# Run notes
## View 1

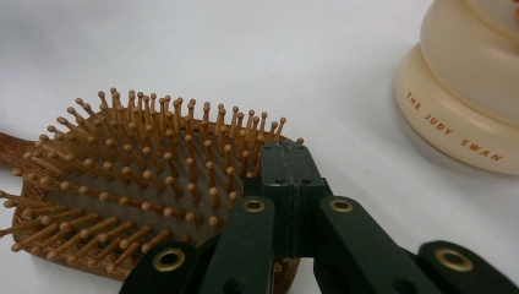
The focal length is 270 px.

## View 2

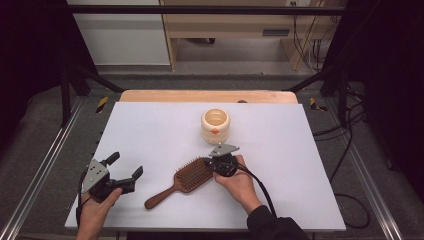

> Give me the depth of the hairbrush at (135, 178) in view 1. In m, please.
Roughly 0.104 m
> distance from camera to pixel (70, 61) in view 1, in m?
Roughly 0.199 m
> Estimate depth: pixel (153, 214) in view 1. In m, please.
Roughly 0.098 m
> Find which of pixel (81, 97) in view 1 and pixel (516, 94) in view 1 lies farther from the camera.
Pixel (81, 97) in view 1
